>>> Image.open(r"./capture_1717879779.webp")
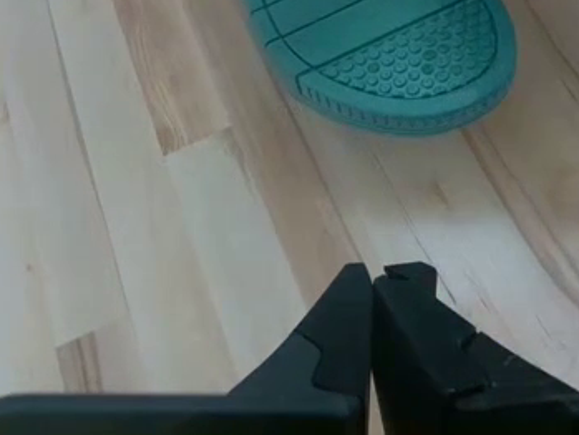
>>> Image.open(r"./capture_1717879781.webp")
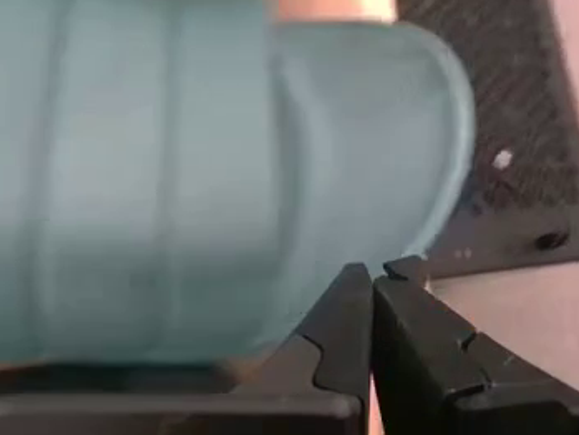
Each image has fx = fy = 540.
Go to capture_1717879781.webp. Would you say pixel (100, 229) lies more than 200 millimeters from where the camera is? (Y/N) N.
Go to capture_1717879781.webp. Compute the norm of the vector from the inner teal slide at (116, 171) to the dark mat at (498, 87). 616 millimeters.
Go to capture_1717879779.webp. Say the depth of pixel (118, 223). 314 millimeters.
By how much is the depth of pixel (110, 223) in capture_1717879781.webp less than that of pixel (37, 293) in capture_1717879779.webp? 185 millimeters.
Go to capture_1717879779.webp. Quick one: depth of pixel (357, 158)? 295 millimeters.
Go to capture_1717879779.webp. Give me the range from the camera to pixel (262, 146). 310 millimeters.
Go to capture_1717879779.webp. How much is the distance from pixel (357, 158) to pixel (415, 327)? 224 millimeters.
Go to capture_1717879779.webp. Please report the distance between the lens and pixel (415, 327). 76 millimeters.
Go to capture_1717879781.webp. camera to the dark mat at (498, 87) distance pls 647 millimeters.
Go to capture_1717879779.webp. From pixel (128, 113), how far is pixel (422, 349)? 303 millimeters.
